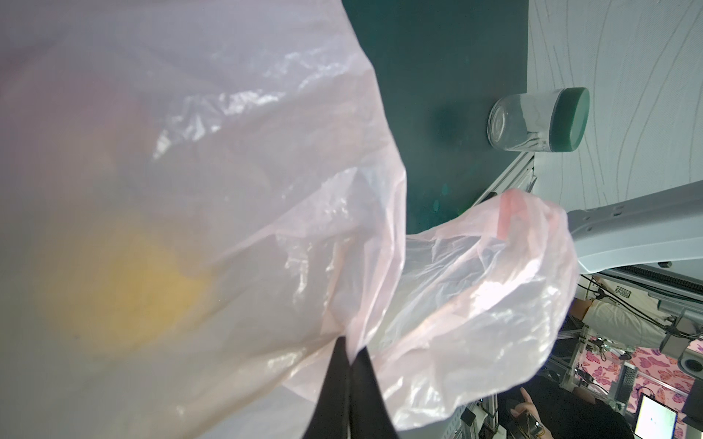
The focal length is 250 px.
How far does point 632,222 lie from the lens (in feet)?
0.826

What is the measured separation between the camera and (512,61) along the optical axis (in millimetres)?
425

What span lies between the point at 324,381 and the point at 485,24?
0.457m

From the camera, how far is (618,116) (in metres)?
0.450

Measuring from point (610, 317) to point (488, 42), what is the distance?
1.248 metres

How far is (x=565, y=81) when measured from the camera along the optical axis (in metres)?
0.474

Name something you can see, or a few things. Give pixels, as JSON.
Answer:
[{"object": "lemon", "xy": [121, 281]}]

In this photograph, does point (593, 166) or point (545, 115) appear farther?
point (593, 166)

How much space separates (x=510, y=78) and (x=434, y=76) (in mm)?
228

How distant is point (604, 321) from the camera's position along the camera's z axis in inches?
41.48

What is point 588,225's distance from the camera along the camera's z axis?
0.289 metres

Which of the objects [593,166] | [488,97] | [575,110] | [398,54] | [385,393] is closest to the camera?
[385,393]

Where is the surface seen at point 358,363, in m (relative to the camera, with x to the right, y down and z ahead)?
(0.002, 0.044, 0.082)

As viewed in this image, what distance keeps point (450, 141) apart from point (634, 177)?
1.384 ft

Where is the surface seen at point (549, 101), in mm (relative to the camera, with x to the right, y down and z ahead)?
(276, -154, 345)

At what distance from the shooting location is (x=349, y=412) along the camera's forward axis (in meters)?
0.071

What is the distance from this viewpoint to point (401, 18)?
0.251m

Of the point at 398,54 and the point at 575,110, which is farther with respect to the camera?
the point at 575,110
